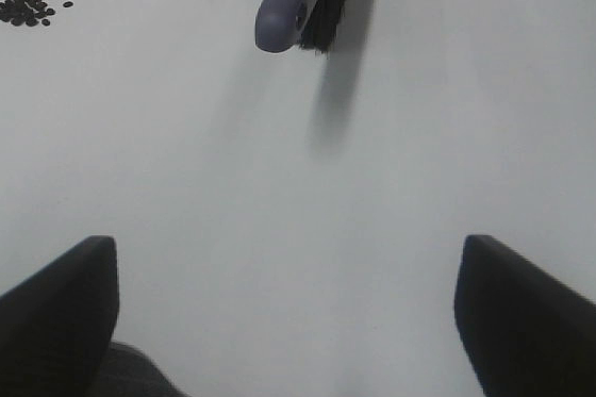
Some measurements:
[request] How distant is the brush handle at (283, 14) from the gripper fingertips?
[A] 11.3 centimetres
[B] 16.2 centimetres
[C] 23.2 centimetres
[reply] C
